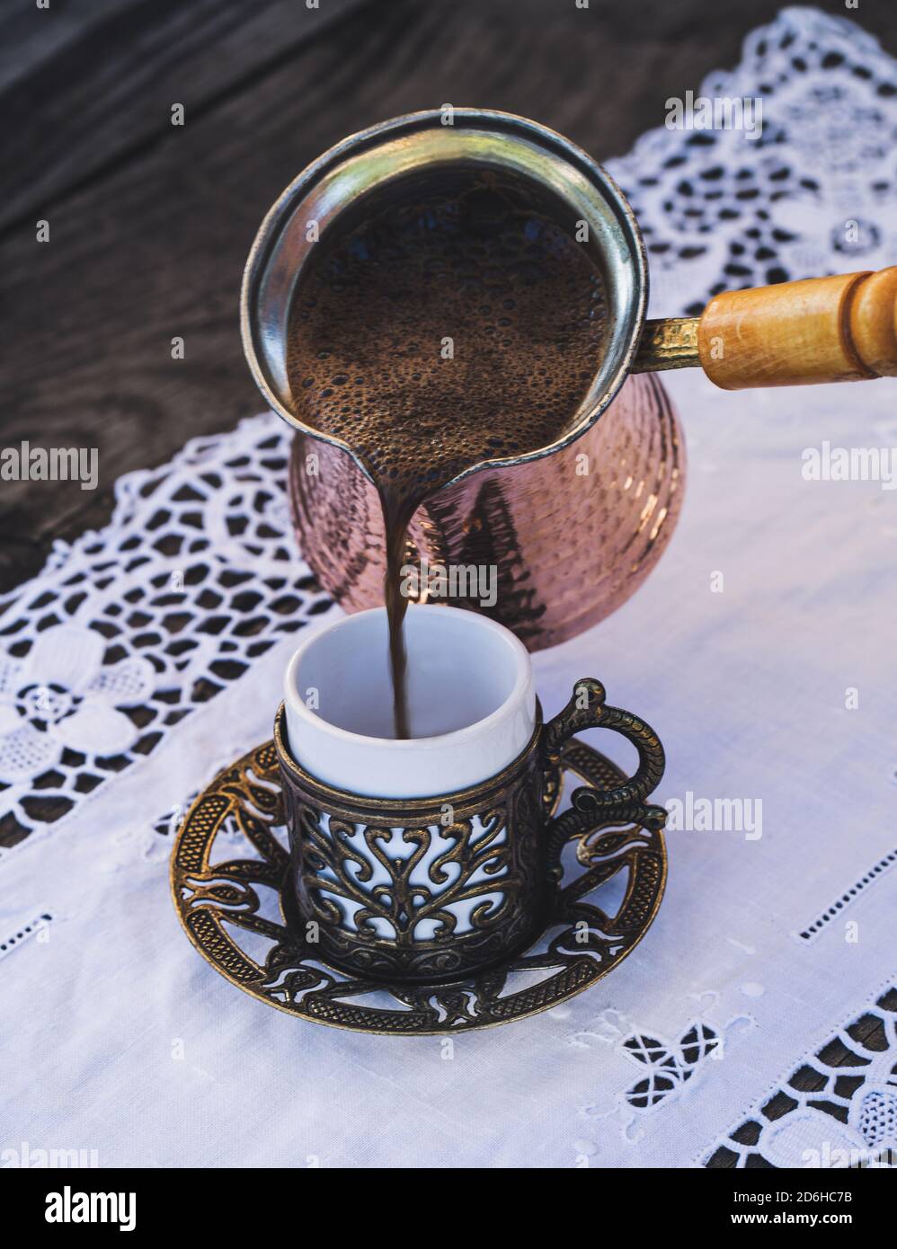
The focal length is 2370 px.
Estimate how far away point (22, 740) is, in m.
0.63
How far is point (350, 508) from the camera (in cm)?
57.9
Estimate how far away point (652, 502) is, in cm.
60.2
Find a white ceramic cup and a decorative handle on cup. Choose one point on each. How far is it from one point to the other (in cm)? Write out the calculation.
White ceramic cup: at (441, 704), depth: about 56.9 cm
Decorative handle on cup: at (592, 794), depth: about 54.8 cm
Gap in the image plane: about 4.1 cm
Depth gap = 56.9 - 54.8 = 2.1 cm
Distance = sqrt(gap in the image plane^2 + depth gap^2) = sqrt(4.1^2 + 2.1^2) = 4.6 cm
